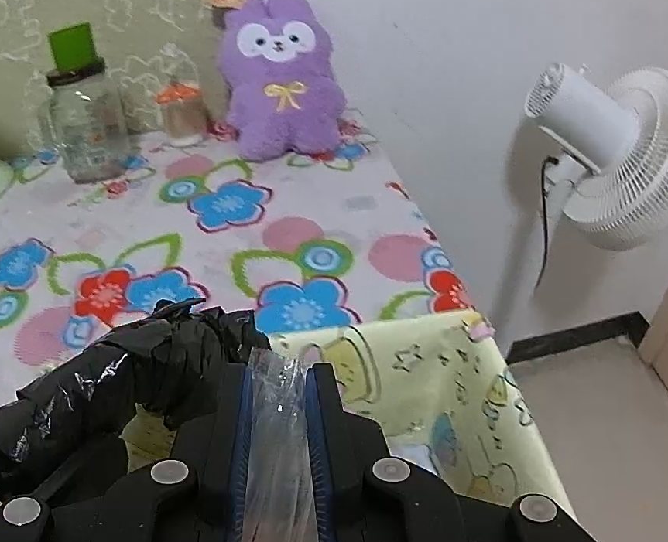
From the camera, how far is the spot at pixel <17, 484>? 99 mm.
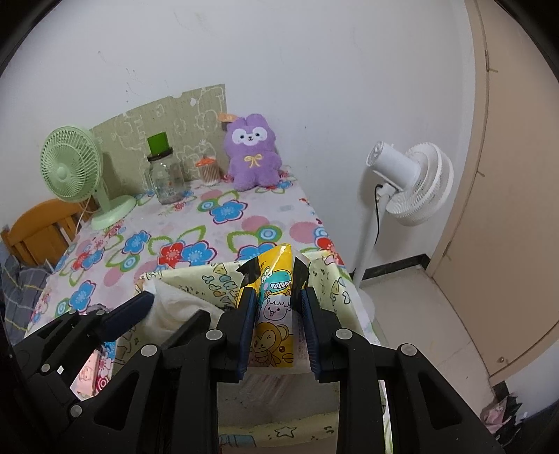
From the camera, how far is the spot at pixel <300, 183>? 713 mm.
